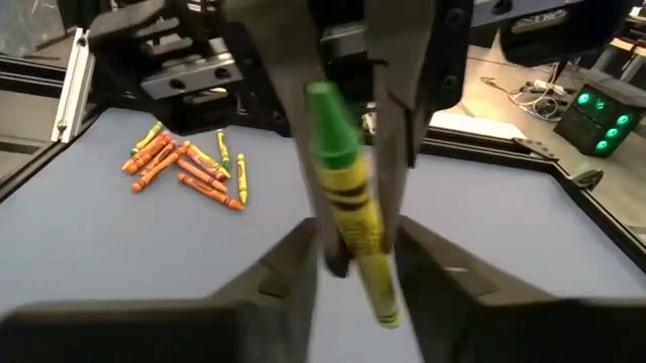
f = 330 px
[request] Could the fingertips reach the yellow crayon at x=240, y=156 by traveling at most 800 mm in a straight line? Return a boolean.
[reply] true
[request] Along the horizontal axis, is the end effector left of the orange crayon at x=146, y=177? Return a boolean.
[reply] false
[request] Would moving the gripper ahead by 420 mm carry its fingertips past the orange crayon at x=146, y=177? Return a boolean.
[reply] true
